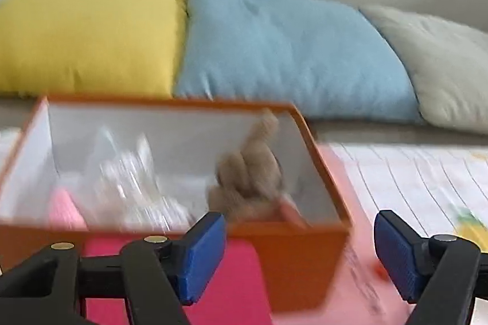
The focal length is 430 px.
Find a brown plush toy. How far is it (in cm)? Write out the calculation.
Position in the image: (247, 192)
Opposite edges: (216, 168), (278, 163)
Apparent size = √((278 − 216)² + (168 − 163)²) = 62 px
Real size ≈ 5.1 cm
Depth = focal length × real size / apparent size = 430 × 5.1 / 62 = 35.4 cm
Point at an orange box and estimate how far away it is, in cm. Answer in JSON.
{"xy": [187, 135], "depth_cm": 48.5}
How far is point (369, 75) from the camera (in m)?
0.709
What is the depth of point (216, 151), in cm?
50.4
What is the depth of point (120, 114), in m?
0.452
